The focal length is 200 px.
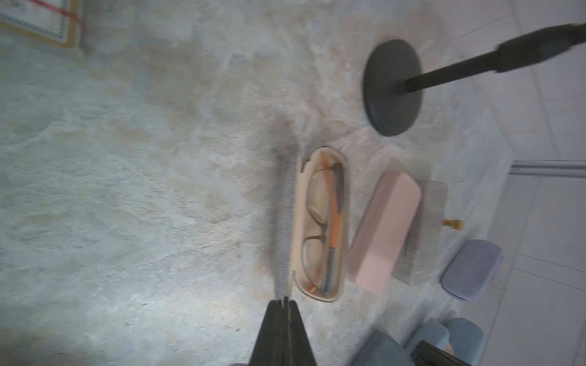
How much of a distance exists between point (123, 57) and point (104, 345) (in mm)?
215

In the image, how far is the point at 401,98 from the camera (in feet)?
0.899

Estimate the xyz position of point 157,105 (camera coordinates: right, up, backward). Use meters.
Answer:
(-0.101, 0.065, -0.164)

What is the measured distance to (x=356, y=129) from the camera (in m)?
0.265

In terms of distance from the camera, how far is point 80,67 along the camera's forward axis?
14.0cm

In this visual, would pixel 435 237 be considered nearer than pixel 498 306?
Yes

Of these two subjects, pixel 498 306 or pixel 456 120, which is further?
pixel 498 306

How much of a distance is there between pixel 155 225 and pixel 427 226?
0.362 metres

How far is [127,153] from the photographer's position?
159 mm

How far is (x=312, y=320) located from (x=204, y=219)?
196mm

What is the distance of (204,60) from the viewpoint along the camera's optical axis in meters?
0.174

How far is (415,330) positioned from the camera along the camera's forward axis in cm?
41.9

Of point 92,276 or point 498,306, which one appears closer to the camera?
point 92,276

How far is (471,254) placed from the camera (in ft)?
1.411

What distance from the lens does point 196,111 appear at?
17.7 centimetres

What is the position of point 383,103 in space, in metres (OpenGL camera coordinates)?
(0.128, 0.107, -0.262)

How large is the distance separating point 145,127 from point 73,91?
0.044 m

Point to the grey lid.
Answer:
(285,222)
